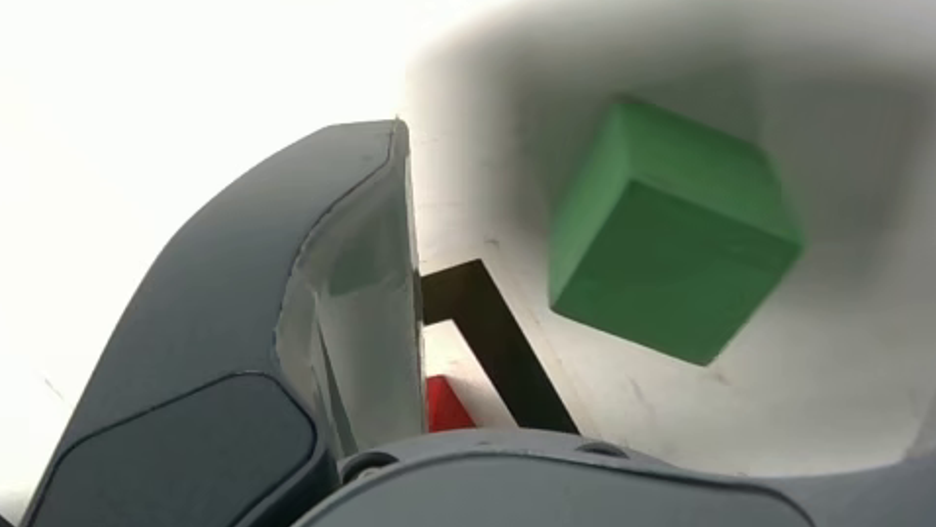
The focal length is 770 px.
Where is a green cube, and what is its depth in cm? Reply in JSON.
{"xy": [676, 232], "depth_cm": 15.8}
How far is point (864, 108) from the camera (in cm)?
17.8
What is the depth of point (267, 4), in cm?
18.7
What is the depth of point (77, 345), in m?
0.271
